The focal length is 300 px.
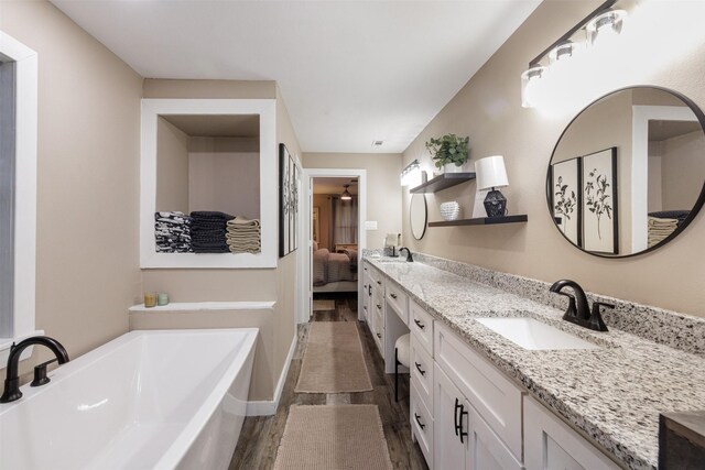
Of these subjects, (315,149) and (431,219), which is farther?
(315,149)

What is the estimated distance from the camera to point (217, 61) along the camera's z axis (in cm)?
187

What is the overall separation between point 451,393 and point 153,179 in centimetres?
220

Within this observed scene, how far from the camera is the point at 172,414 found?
1669 mm

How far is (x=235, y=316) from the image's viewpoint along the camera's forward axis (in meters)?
1.97

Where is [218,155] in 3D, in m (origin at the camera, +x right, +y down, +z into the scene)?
(-1.14, -0.68, 2.53)

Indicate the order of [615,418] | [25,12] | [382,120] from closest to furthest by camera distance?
[615,418] < [25,12] < [382,120]

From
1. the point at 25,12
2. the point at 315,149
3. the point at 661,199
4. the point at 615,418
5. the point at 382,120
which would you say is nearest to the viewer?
the point at 615,418

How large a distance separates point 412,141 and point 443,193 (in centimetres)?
111

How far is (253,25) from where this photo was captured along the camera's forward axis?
1553 millimetres

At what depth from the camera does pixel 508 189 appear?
173 cm

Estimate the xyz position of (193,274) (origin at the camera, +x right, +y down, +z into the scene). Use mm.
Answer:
(-1106, 276, 2061)

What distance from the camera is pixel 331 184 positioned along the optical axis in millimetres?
7039

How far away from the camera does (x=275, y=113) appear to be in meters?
2.11

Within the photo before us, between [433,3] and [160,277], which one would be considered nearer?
[433,3]

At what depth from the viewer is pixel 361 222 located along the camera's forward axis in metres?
3.99

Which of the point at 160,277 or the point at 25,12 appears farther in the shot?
the point at 160,277

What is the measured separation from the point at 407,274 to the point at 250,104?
170cm

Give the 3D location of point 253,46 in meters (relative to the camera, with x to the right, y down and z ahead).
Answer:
(-0.57, -1.10, 1.73)

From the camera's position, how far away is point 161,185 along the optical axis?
6.95 feet

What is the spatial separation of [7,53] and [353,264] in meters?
4.49

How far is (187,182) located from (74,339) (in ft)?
4.52

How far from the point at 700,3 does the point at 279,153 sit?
6.77 ft
